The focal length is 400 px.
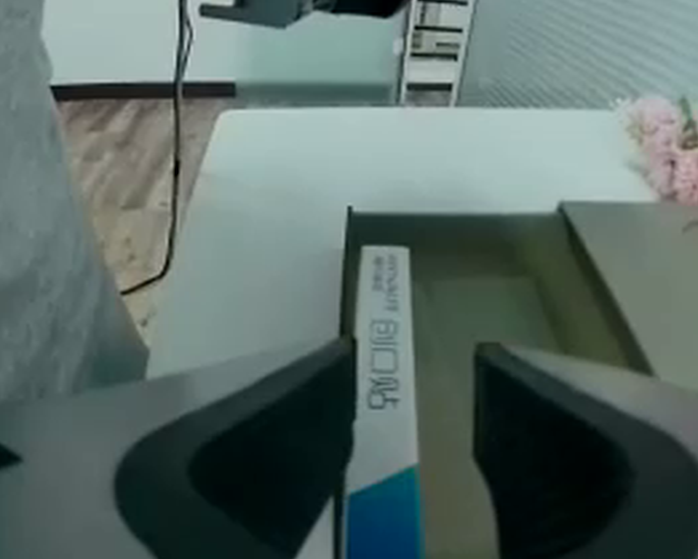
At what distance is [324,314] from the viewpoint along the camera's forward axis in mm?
263

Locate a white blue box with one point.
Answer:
[386,437]

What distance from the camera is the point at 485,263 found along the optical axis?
277mm

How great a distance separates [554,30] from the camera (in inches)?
25.04

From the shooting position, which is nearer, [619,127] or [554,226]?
[554,226]

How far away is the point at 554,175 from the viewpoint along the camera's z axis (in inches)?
14.47

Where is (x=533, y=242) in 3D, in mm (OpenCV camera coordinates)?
(129, -21, 268)

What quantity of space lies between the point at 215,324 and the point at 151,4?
209.0 centimetres

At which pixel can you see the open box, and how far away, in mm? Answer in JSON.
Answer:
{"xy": [538, 284], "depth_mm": 270}

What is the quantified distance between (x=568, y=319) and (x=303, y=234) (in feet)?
0.639

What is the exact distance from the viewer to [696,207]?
25.5 cm

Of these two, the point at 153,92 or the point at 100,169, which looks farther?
the point at 153,92

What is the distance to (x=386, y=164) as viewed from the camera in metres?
0.371

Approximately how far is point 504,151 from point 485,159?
3.0 centimetres

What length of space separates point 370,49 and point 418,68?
1.116 feet

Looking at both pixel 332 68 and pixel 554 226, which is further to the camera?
pixel 332 68

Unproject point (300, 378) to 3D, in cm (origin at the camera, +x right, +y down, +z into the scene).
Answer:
(-1.1, 2.2, 9.6)

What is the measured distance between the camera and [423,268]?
0.276 m

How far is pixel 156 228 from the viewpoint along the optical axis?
1.370 m
